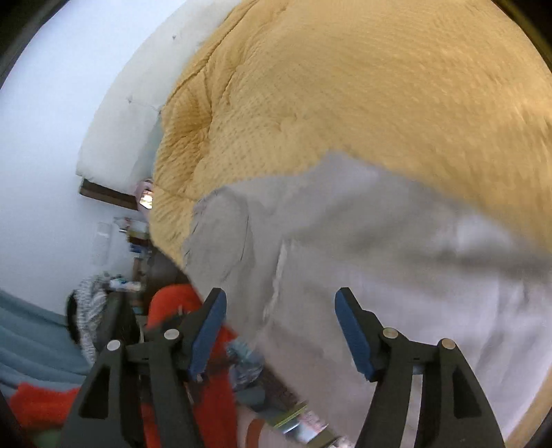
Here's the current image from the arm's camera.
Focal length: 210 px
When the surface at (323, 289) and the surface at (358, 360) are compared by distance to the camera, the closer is the surface at (358, 360).
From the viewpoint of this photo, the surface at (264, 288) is 22.6 cm away.
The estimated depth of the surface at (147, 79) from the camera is 62.8 cm.
